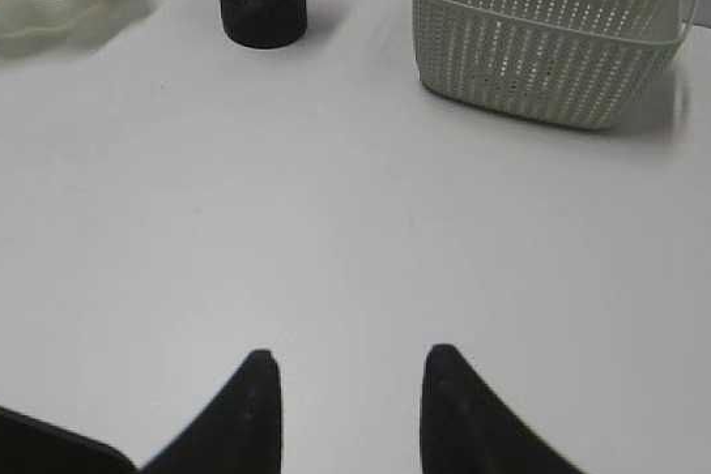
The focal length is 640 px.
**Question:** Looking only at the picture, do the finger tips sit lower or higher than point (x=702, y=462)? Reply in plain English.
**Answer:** In the picture, the finger tips appear higher than point (x=702, y=462).

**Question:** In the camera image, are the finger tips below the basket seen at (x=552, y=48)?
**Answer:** Yes.

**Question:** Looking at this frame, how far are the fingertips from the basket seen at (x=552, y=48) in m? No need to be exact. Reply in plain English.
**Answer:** The Euclidean distance from the gripper fingertips to the basket seen at (x=552, y=48) is 0.41 m.

